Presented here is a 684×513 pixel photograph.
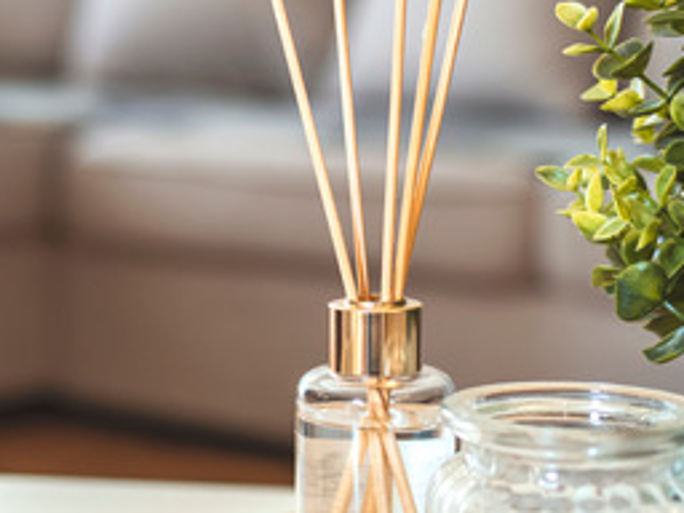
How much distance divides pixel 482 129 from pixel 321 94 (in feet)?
1.55

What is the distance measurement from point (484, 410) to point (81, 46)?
2.73 meters

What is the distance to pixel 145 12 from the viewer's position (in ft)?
10.1

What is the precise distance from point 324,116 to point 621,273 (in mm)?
2053

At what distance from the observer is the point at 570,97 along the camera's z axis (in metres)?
2.54

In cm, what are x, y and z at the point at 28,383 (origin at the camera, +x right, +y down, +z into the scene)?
(-44, 18, 264)

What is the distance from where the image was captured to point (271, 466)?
7.81ft

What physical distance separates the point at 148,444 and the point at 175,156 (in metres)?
0.39

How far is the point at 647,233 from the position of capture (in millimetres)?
714

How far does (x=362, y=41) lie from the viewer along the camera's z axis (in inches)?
109

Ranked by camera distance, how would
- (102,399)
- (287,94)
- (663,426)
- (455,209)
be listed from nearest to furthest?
(663,426) → (455,209) → (102,399) → (287,94)

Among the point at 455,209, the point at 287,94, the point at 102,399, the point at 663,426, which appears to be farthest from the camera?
the point at 287,94

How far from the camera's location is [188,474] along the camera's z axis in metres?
2.35

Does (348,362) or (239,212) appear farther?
(239,212)

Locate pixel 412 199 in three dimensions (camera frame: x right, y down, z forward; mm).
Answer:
(26, -21, 715)

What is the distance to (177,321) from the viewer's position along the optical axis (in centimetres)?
247

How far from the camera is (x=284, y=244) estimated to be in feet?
7.63

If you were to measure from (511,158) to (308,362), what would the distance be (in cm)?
36

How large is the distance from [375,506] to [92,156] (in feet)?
6.18

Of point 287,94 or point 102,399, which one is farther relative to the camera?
point 287,94

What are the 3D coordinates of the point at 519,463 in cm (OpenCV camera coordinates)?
(6, 7, 61)

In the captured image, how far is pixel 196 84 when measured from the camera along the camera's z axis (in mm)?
3064
